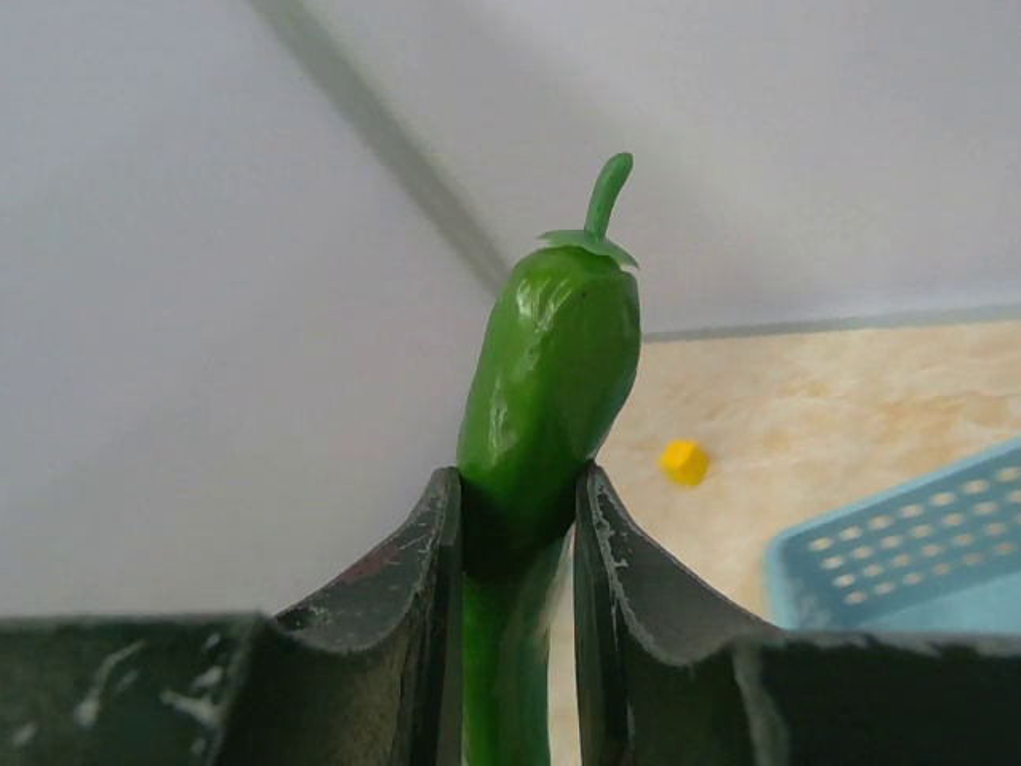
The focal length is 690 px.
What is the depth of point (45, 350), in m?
0.56
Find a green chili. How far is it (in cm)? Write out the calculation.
Position in the image: (552, 382)
Endpoints: (460, 439), (583, 467)
Span in the image = √((583 - 460)² + (467 - 439)²) = 126 px
Real span ≈ 2.5 cm
Depth = focal length × real span / span in the image = 690 × 2.5 / 126 = 13.7 cm
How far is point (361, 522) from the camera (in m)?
0.73
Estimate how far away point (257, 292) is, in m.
0.66
